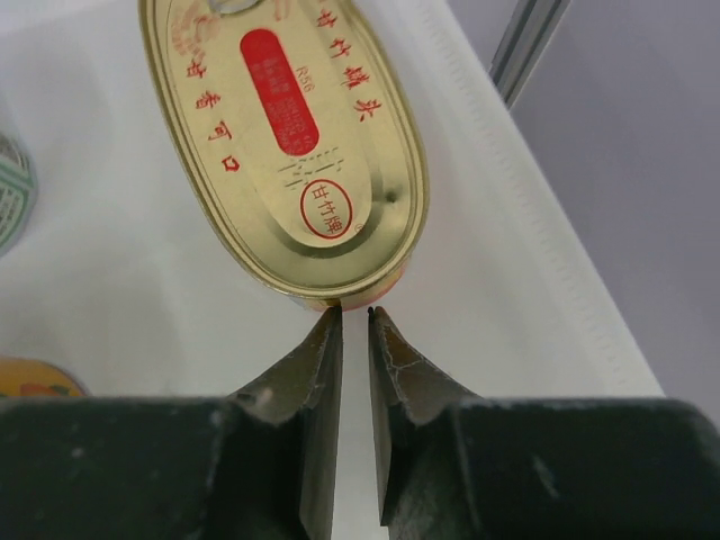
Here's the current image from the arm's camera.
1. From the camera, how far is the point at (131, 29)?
About 191 mm.
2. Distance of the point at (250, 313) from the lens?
About 163 mm.
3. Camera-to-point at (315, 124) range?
About 141 mm.
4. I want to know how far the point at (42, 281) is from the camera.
About 168 mm.
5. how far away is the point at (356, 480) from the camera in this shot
About 147 mm.
